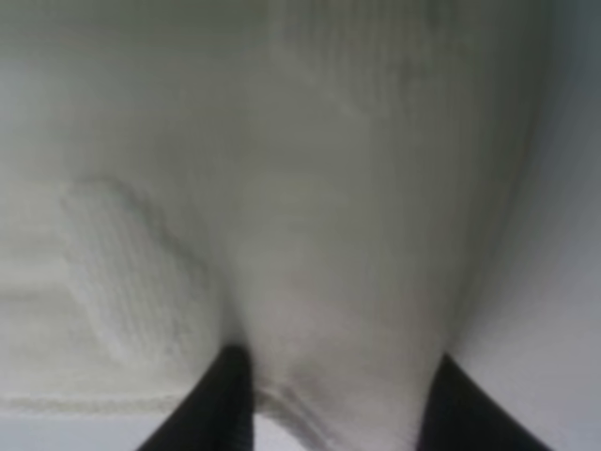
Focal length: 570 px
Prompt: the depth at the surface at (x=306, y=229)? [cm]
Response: Somewhere near 10.8 cm.

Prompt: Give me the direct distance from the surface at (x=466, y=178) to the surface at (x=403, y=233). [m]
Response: The distance is about 0.015 m.

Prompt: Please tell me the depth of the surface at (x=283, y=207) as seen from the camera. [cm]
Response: 10.6 cm from the camera.

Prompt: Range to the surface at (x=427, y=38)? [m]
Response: I'd say 0.090 m.

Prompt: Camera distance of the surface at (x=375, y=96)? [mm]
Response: Estimated at 95 mm.

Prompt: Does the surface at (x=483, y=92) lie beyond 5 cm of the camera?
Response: Yes

